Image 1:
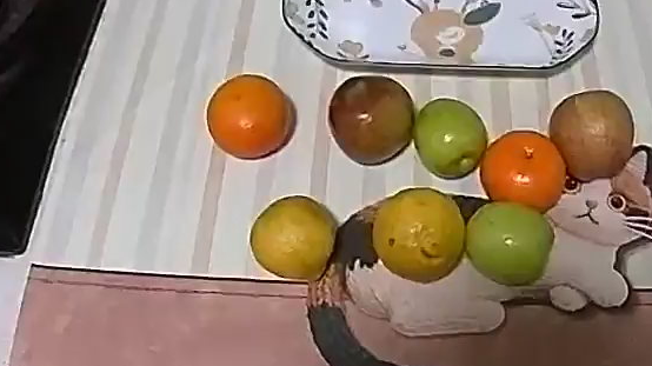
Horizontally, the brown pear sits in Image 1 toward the right.
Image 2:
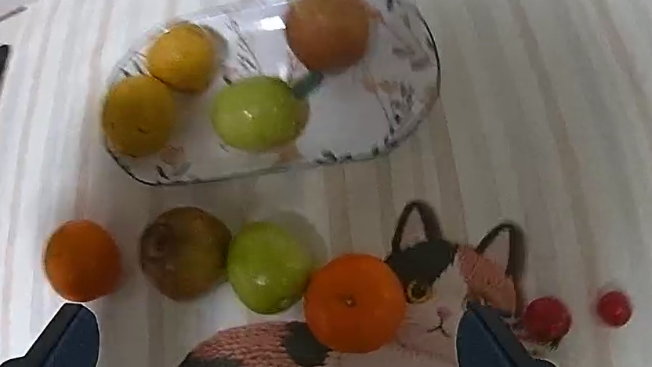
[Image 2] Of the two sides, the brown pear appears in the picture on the left.
